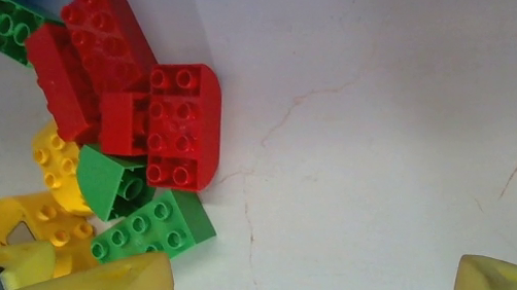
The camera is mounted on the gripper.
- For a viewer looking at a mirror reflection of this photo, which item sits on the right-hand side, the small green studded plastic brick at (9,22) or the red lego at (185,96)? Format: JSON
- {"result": "the small green studded plastic brick"}
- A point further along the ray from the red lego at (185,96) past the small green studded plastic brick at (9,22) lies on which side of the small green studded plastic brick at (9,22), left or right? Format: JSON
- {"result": "left"}
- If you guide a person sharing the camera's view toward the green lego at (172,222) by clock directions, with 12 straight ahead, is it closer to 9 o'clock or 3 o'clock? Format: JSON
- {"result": "9 o'clock"}
